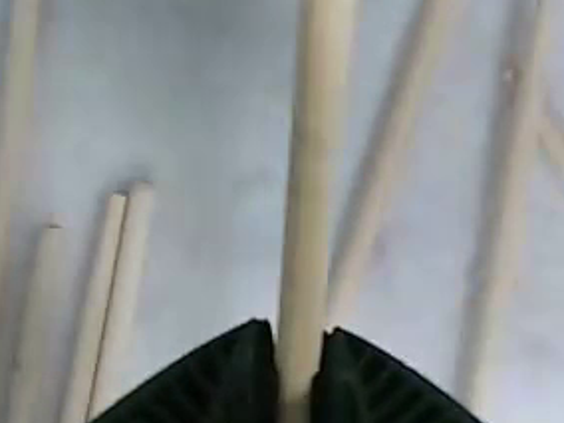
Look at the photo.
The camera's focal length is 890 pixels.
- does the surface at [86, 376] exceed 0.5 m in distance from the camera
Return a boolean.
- False
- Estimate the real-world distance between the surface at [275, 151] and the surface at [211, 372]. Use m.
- 0.073 m
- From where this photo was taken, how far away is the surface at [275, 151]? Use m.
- 0.186 m
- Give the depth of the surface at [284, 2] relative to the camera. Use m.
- 0.182 m
